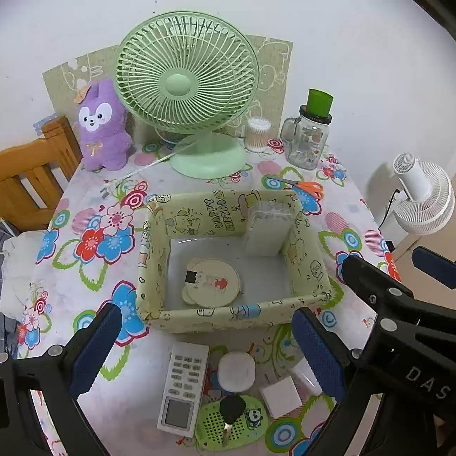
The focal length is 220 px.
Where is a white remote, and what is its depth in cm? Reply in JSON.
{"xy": [183, 384], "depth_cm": 21.2}
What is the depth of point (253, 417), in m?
0.197
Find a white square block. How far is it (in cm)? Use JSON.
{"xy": [281, 397], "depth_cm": 19.7}
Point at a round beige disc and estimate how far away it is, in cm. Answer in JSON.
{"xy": [213, 286], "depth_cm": 28.5}
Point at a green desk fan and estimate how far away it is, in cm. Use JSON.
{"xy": [192, 88], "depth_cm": 23.3}
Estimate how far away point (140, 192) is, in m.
0.414
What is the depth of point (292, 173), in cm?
43.9
